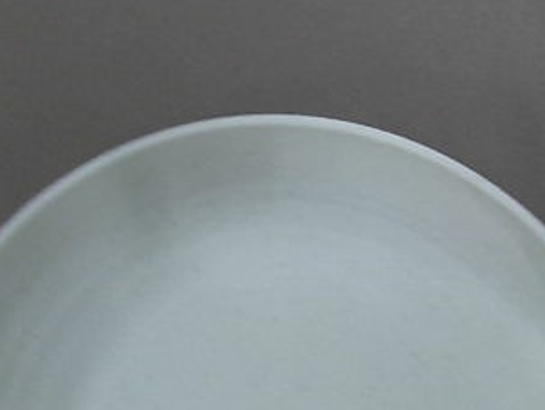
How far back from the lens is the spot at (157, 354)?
Around 24.0 cm.
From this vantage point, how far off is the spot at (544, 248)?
Around 21.2 cm.
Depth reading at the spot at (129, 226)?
Around 24.1 cm.
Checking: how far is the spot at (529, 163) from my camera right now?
Around 23.6 cm.
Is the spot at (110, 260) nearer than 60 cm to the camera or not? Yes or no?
Yes.
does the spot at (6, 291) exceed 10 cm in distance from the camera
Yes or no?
Yes.
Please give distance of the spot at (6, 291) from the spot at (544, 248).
Around 14.7 cm.
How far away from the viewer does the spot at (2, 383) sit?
Around 24.0 cm.
